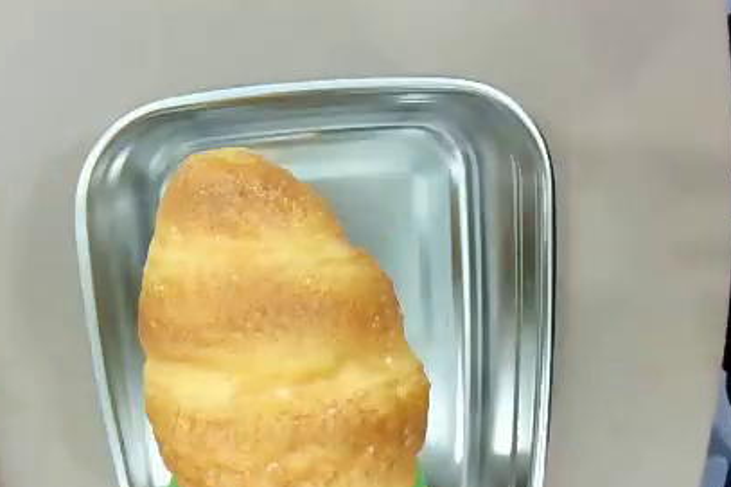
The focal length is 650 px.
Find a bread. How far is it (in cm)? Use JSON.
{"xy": [279, 380], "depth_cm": 9.9}
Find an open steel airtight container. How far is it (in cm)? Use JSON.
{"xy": [509, 198], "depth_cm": 18.6}
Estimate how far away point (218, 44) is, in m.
0.208
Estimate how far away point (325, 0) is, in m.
0.205
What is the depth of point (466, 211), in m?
0.212
